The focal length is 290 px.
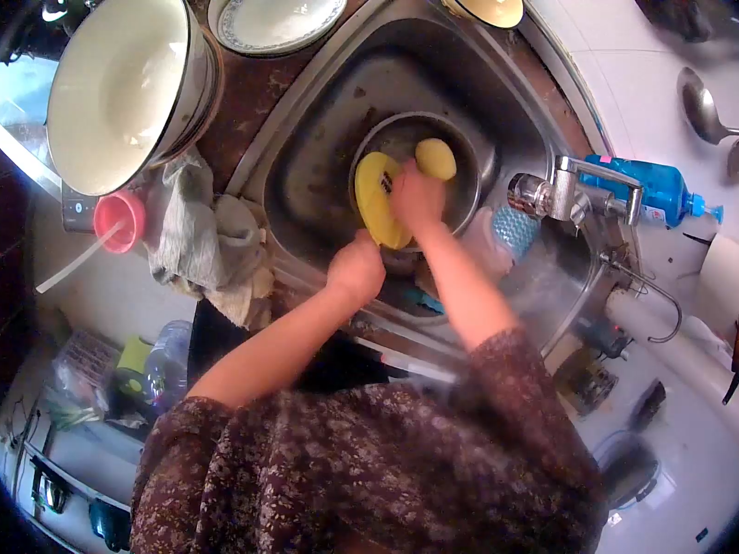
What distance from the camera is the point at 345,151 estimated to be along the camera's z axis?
18.45 inches

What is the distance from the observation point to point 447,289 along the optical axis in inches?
14.22

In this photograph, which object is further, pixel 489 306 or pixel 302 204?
pixel 302 204

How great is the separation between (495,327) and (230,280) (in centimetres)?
31.4

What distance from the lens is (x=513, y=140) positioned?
1.571ft

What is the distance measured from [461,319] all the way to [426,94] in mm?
413

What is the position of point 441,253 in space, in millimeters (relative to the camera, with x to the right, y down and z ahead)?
(99, -32, 382)

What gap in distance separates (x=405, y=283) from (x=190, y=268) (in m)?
0.362

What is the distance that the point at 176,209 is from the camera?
212mm

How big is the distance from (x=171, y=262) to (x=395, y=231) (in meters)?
0.328

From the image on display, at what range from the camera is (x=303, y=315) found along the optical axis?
0.927 feet

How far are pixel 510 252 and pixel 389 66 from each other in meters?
0.399

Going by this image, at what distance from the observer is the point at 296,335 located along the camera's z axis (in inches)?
10.27

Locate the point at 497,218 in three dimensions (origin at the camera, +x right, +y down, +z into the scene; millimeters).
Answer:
(221, -100, 447)

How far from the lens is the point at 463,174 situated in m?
0.480

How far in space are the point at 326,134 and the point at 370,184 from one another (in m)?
0.135

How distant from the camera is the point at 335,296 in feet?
0.989

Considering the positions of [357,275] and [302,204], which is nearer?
[357,275]

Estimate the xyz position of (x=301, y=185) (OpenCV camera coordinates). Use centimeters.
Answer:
(-11.4, -15.2, 44.7)

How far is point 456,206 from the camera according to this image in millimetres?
501
